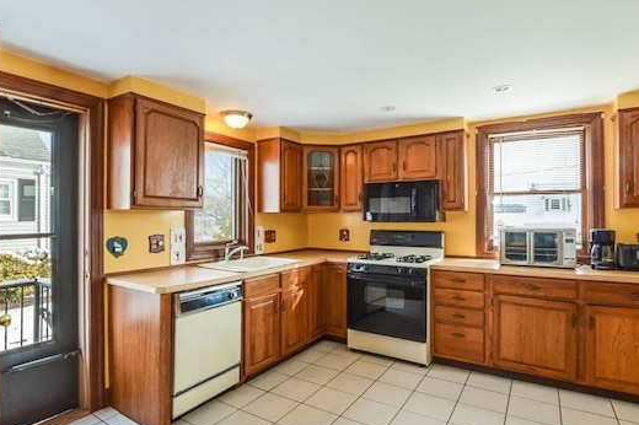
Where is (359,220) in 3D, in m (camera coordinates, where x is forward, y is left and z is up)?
(4.40, -0.45, -0.10)

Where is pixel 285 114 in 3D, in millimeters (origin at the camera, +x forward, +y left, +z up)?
(3486, 320, 899)

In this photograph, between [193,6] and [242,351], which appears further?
[242,351]

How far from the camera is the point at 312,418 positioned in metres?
2.43

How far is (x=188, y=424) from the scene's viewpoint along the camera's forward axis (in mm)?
2317

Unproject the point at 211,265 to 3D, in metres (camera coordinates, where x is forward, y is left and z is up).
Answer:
(3.13, 0.92, -0.46)

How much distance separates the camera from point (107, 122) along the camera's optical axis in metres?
2.56

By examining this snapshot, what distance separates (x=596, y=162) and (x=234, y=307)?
3.24 metres

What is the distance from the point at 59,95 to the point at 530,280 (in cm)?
359

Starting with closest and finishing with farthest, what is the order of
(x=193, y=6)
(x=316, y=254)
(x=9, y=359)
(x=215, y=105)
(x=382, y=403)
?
(x=193, y=6), (x=9, y=359), (x=382, y=403), (x=215, y=105), (x=316, y=254)

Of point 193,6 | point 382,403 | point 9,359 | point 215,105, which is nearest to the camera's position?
point 193,6

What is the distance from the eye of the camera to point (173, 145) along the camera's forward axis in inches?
106

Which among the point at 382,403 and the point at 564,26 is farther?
the point at 382,403

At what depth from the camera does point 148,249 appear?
280cm

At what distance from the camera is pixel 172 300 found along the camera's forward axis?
2.26 m

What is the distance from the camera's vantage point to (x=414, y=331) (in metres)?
3.33

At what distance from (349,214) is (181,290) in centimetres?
252

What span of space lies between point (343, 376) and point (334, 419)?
2.17 ft

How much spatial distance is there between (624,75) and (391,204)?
79.2 inches

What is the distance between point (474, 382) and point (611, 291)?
46.2 inches

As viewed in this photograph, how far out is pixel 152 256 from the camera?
112 inches

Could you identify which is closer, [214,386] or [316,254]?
[214,386]

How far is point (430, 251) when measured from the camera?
3836mm
